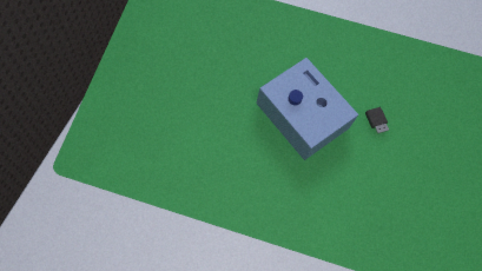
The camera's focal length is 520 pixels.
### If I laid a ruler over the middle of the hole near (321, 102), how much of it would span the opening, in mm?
12

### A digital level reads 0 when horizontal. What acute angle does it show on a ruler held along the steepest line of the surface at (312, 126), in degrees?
0

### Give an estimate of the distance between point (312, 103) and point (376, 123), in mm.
87

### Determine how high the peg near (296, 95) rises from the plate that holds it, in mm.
8

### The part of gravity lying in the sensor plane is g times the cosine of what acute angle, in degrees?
67

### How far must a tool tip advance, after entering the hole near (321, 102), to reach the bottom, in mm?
17

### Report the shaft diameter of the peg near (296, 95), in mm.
16

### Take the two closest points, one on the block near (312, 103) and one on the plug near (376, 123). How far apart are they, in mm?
25

